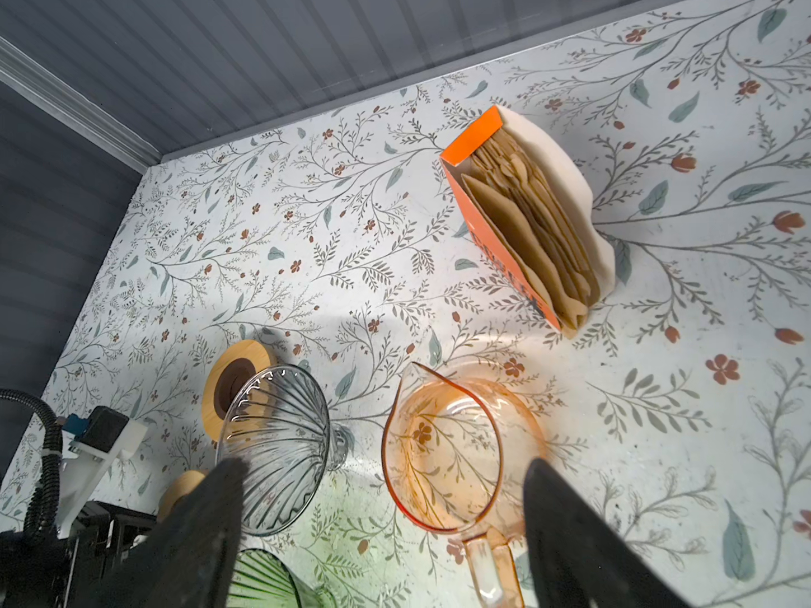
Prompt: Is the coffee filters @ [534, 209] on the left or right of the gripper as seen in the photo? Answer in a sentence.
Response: Relative to the end effector, the coffee filters @ [534, 209] falls on the right.

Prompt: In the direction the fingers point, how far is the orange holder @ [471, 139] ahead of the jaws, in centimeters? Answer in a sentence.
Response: The orange holder @ [471, 139] lies ahead of the gripper tips, along the gripper axis, by 21.3 cm.

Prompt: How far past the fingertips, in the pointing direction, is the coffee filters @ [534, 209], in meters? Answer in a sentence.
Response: Looking down the gripper's axis, the fingertips are behind the coffee filters @ [534, 209] by 0.183 m.

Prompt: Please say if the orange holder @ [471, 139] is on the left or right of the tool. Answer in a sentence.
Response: For alignment with the orange holder @ [471, 139], the direction of travel is right.

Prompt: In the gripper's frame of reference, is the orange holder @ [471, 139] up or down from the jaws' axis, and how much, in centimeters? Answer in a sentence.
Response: For the arm to point straight at the orange holder @ [471, 139], its up/down shift in the gripper frame is 4.1 cm up.

